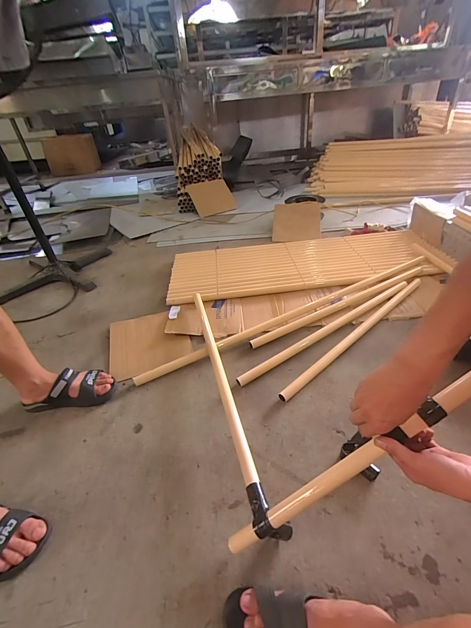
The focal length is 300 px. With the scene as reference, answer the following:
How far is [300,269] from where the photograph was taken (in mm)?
1276

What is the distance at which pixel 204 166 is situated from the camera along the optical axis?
6.649ft

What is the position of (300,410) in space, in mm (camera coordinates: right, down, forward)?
(167, 246, 759)

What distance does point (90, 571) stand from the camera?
0.530 m

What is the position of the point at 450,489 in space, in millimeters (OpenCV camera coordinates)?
(279, 227, 382)

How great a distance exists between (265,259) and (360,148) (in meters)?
1.766

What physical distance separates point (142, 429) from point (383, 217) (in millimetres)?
1688

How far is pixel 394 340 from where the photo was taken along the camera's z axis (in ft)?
3.061

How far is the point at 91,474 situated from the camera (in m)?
0.668

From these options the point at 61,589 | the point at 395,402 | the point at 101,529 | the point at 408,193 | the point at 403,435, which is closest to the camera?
the point at 395,402

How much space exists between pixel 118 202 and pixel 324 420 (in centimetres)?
213.4

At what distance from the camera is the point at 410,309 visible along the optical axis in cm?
102.0

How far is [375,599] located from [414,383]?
1.236ft

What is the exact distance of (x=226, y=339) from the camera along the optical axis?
95.2 centimetres

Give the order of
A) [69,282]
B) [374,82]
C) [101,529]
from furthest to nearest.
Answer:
[374,82], [69,282], [101,529]

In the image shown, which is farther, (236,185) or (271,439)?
(236,185)

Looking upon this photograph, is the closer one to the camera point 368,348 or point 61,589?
point 61,589

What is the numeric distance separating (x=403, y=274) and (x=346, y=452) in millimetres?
803

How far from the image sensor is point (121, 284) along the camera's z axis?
1351 millimetres

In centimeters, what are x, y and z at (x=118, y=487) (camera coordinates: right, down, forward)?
(-25.0, 37.0, 63.8)

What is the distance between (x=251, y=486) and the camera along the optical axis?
558mm

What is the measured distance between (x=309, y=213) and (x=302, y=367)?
1.177 metres

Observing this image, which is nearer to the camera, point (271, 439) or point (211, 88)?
point (271, 439)
